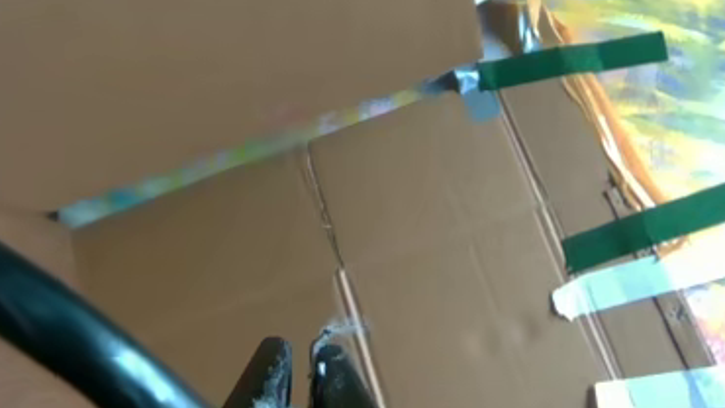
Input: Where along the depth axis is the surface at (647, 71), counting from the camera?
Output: approx. 94.5 cm
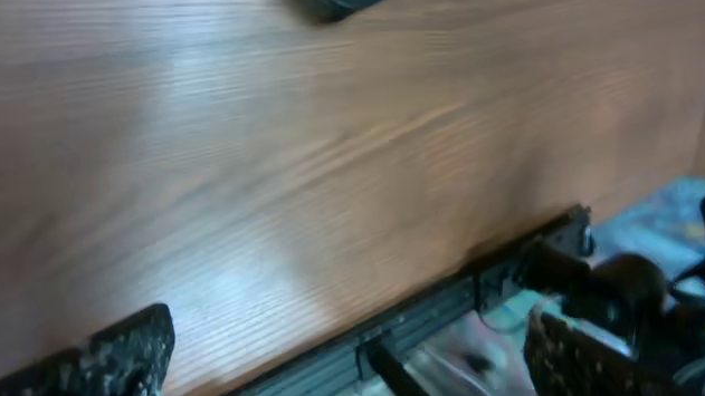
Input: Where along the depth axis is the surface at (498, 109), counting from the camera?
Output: approx. 41.2 cm
